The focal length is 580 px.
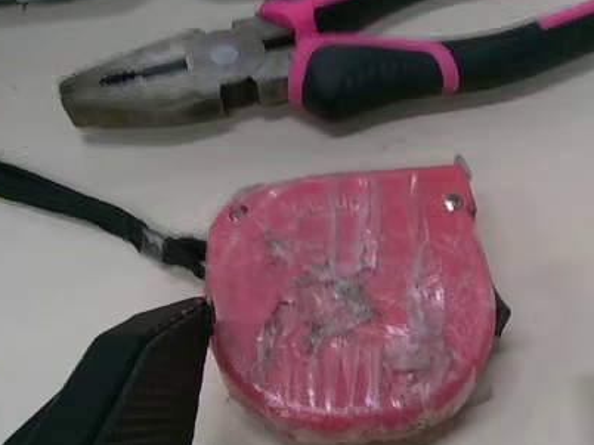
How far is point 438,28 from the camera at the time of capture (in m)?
0.180

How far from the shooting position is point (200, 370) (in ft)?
0.318

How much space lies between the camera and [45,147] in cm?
16.3

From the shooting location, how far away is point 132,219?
14.3 centimetres

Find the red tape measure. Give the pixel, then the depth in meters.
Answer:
(352, 294), 0.113 meters

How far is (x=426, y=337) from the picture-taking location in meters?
0.106

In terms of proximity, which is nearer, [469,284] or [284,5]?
[469,284]

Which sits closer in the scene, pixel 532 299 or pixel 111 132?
pixel 532 299

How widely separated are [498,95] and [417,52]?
28mm

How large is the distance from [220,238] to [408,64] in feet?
0.231

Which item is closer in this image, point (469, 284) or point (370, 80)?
point (469, 284)

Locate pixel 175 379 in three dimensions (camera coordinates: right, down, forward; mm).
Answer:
(-18, 23, 84)

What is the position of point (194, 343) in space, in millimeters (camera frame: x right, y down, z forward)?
(-16, 20, 94)

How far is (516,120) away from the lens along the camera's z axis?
15.5cm

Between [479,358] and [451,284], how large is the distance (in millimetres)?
16

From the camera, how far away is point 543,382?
11.1 cm

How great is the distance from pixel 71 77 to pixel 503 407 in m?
0.135

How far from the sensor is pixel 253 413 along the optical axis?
106 millimetres
